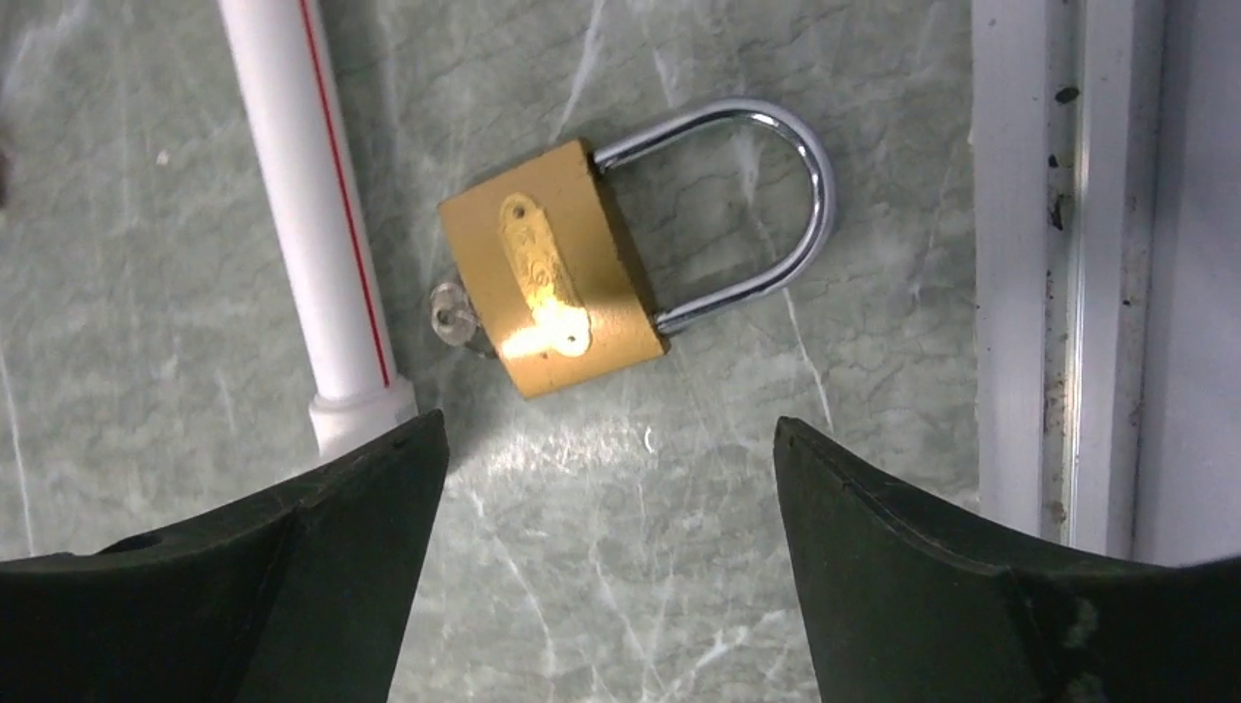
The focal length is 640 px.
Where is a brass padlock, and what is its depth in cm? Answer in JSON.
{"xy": [558, 296], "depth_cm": 18.6}
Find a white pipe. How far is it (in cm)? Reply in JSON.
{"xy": [363, 399], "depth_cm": 20.3}
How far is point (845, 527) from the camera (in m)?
0.098
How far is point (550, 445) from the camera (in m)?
0.222
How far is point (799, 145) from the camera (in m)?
0.172
